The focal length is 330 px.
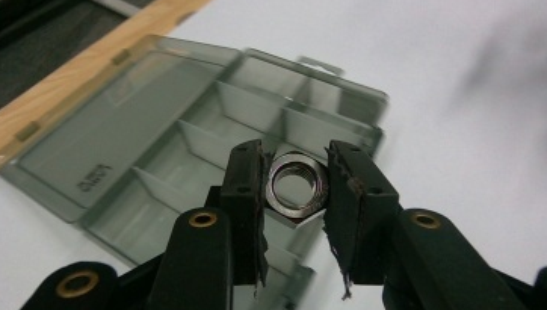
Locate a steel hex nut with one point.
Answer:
(295, 186)

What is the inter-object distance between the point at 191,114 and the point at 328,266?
0.506 ft

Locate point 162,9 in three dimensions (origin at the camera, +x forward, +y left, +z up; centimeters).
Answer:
(45.0, 15.4, 20.1)

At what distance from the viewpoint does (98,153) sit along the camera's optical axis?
0.886ft

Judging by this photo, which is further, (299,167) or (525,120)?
(525,120)

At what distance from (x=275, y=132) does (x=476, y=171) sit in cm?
16.0

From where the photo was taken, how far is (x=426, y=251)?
0.202ft

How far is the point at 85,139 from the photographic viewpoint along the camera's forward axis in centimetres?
28.2

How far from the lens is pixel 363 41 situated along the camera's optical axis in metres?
0.36

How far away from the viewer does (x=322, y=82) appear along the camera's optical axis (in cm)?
27.0

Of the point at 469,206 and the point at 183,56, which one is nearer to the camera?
the point at 469,206

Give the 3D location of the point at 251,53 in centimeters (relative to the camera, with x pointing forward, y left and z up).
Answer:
(29.2, 2.0, 9.0)

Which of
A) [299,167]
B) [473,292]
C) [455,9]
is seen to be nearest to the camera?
[473,292]

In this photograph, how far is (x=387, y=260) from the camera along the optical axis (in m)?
0.08

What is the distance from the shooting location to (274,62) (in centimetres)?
28.4

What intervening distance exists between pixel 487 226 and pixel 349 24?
25.4 cm

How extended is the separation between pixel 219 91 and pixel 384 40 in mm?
199

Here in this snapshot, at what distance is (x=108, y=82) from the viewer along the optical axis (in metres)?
0.33
